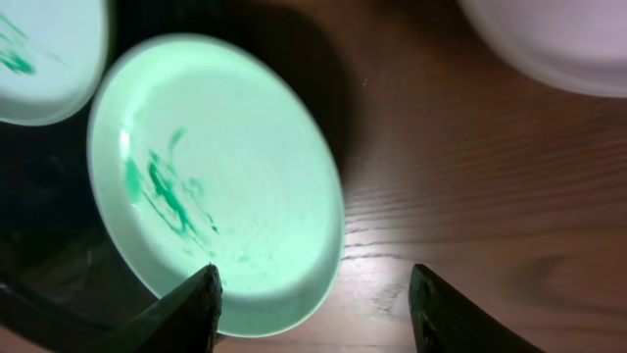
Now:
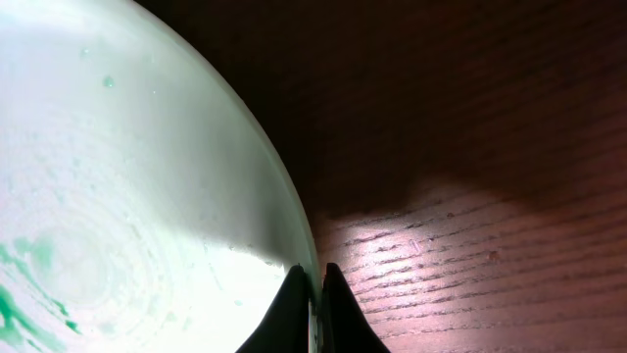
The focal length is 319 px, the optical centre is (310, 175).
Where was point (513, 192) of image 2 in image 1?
[435, 154]
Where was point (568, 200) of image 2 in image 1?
[459, 161]
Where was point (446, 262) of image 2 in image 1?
[397, 188]
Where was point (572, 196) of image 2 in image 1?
[461, 159]
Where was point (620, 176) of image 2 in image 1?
[481, 152]
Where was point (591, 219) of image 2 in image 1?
[467, 171]
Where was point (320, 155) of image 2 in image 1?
[340, 121]
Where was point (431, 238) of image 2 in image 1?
[391, 174]
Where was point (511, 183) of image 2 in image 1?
[434, 149]
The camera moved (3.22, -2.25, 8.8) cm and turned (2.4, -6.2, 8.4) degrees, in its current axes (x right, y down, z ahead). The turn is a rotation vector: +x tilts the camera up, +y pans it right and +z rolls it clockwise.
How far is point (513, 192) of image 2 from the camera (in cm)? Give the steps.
Same point in image 1: (435, 154)
Lens distortion: small
Corrected for the turn = (435, 154) rotated by (-2.4, 6.2, -8.4) degrees = (472, 145)
Disparity in y = 145 - 192 = -47 px
Pixels from centre = 145 - 175 = -30 px
Depth = (focal length * move down - pixels from centre * move ahead) / disparity = (319 * (-2.25) - (-30) * 8.8) / (-47) = (-717.75 - (-264)) / (-47) = -453.75 / (-47) = 9.7 cm
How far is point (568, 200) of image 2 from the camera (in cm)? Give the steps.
Same point in image 1: (459, 161)
Lens distortion: small
Corrected for the turn = (459, 161) rotated by (-2.4, 6.2, -8.4) degrees = (500, 148)
Disparity in x = 500 - 568 = -68 px
Pixels from centre = 500 - 310 = 190 px
Depth = (focal length * move right - pixels from centre * move ahead) / disparity = (319 * 3.22 - 190 * 8.8) / (-68) = (1027.18 - 1672) / (-68) = -644.82 / (-68) = 9.5 cm
